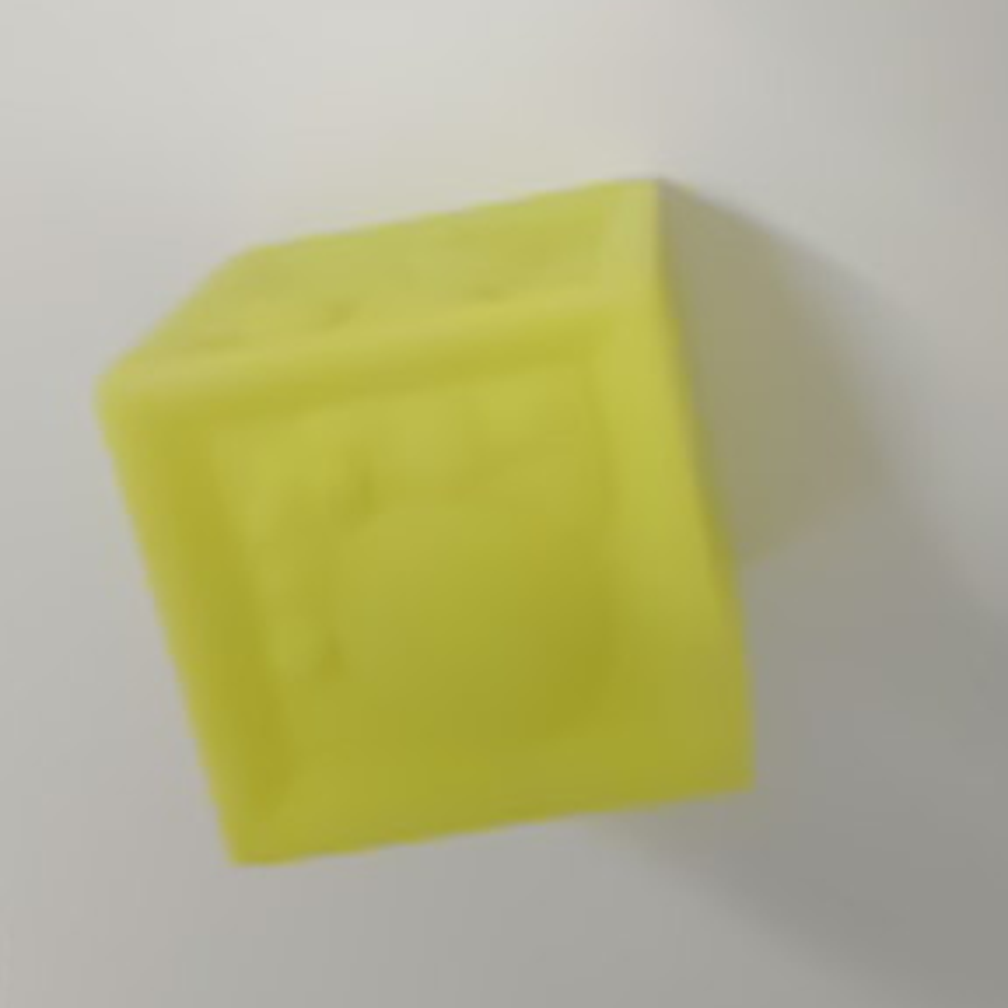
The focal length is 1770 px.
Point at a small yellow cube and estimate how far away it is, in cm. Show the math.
Location: (404, 446)
Endpoints: (153, 581), (701, 481)
Span in the image = √((701 - 153)² + (581 - 481)²) = 557 px
Physical span ≈ 5.3 cm
Depth = focal length × physical span / span in the image = 1770 × 5.3 / 557 = 16.8 cm
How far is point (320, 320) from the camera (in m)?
0.173
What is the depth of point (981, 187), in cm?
21.0
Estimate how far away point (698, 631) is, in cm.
17.2
